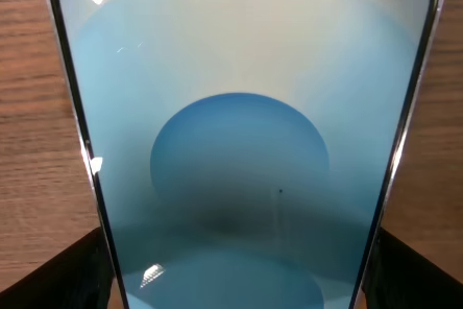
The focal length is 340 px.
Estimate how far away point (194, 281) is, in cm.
9.0
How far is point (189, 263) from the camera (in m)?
0.087
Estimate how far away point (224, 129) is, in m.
0.071
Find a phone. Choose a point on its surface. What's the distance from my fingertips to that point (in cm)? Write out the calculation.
Where the fingertips would meet: pixel (235, 245), depth ~ 9.5 cm
Phone: pixel (243, 51), depth ~ 6.4 cm
Forward = object depth - fingertip depth = 6.4 - 9.5 = -3.1 cm
Right of the fingertips ~ 0.2 cm
Down from the fingertips ~ -4.8 cm
Distance = sqrt(forward**2 + right**2 + down**2) = sqrt((-3.1)**2 + 0.2**2 + (-4.8)**2) = 5.7 cm
